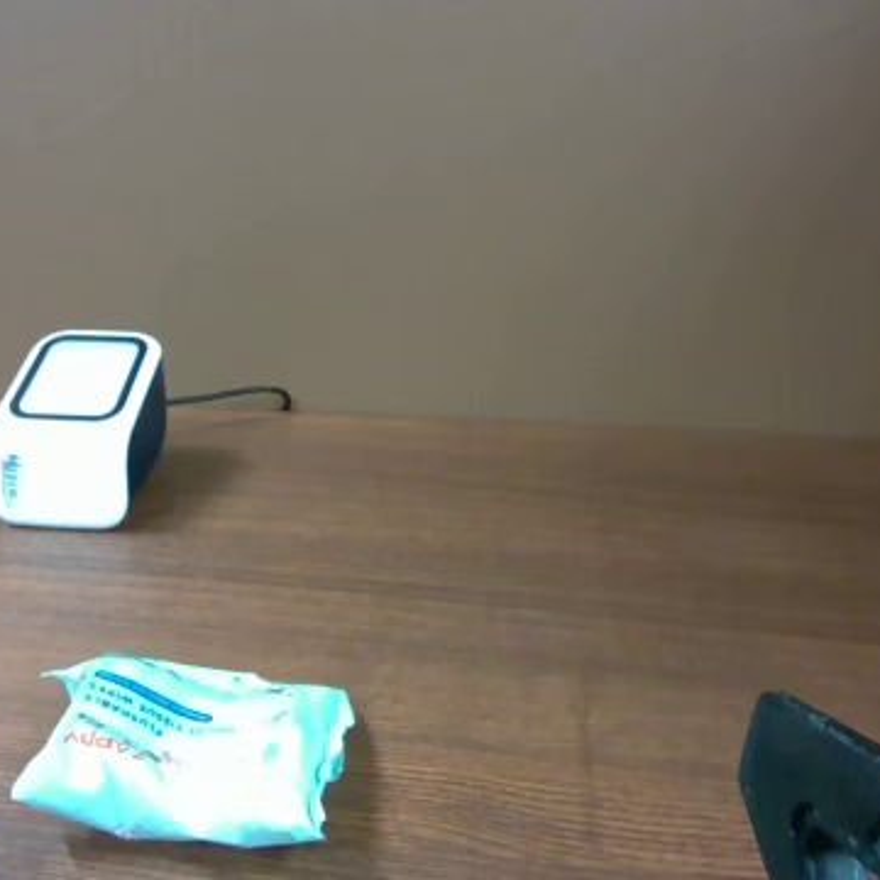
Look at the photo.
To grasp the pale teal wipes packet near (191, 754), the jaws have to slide left.
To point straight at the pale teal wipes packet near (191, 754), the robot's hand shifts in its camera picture down.
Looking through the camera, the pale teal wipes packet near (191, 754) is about 28.7 cm away.
